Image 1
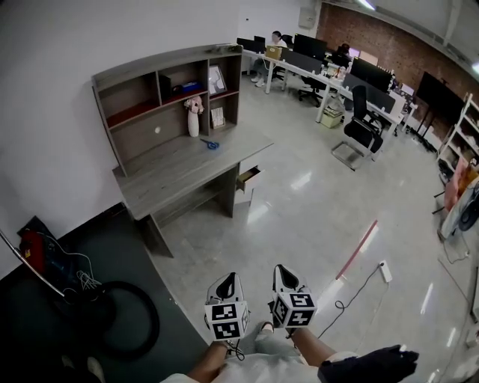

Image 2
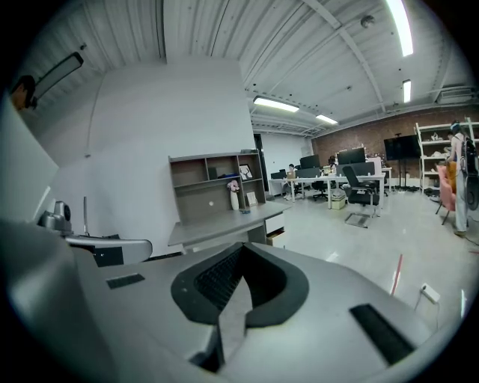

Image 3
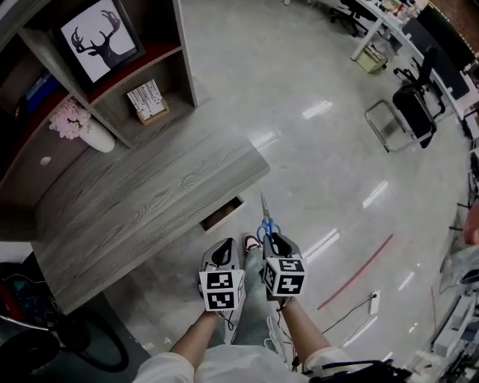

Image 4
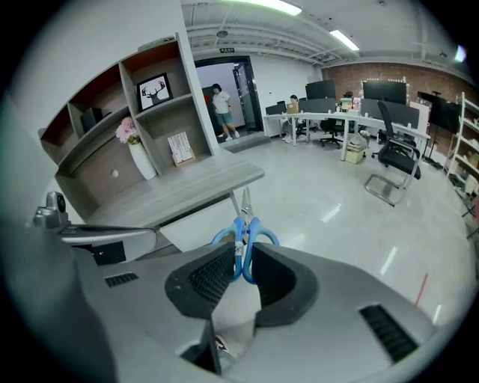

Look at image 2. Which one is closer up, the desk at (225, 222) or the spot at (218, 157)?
desk at (225, 222)
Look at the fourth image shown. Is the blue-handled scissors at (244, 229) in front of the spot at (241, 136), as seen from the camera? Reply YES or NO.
YES
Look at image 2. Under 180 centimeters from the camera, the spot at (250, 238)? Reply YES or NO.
YES
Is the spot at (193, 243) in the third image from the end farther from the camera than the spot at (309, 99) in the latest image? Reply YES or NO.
NO
